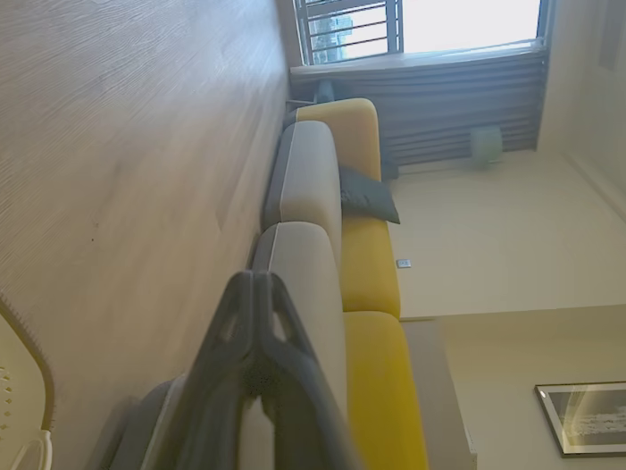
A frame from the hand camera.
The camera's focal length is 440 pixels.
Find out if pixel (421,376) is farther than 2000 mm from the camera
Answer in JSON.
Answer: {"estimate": true}
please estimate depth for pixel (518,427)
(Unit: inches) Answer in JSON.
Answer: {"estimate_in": 104.6}
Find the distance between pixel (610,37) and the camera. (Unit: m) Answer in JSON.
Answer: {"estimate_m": 3.785}
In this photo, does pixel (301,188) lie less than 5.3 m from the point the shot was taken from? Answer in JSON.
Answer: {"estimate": true}
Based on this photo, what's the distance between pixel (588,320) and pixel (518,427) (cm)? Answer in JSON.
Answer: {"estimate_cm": 87.1}
